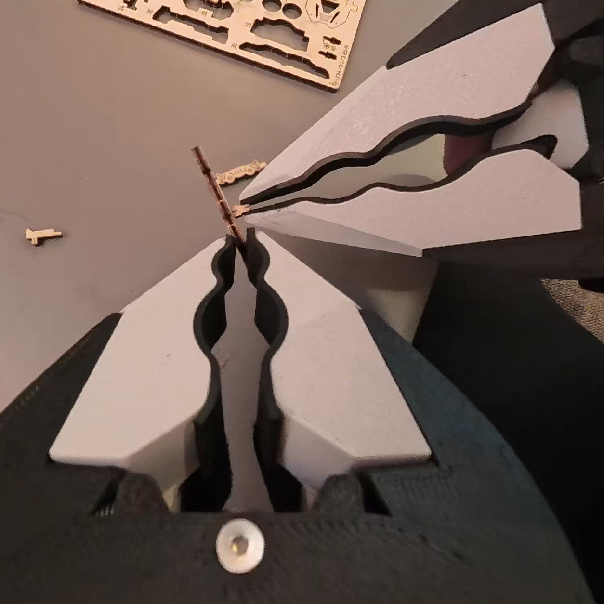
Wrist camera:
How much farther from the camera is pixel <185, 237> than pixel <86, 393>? 0.126 m
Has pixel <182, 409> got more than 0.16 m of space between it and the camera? No
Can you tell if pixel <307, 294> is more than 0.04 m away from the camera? Yes
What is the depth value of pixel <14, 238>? 0.172 m
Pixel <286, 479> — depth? 0.186 m
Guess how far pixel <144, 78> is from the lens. 0.205 m
